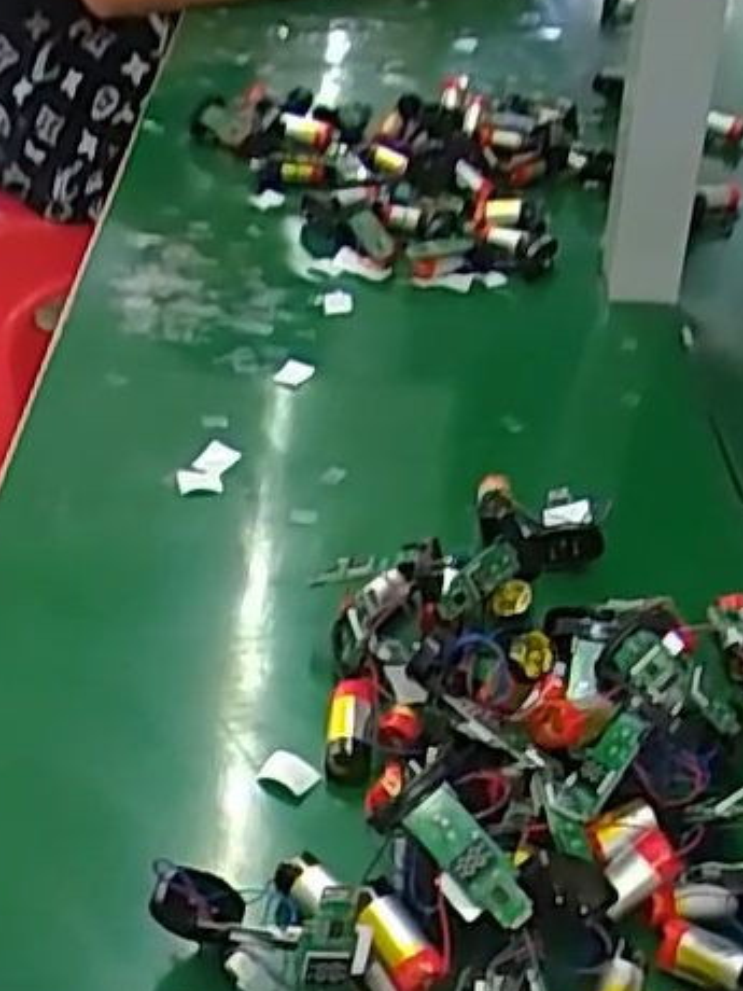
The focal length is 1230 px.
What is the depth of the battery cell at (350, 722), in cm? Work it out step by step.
Opposite edges: (355, 677), (345, 784)
Actual span ≈ 3.8 cm
Apparent span = √((355 − 345)² + (784 − 677)²) = 107 px
Distance from the camera = focal length × actual span / apparent span = 1230 × 3.8 / 107 = 43.7 cm
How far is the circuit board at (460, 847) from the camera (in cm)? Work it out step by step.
Opposite edges: (420, 799), (525, 923)
Actual span ≈ 4.6 cm
Apparent span = √((525 − 420)² + (923 − 799)²) = 162 px
Distance from the camera = focal length × actual span / apparent span = 1230 × 4.6 / 162 = 34.9 cm
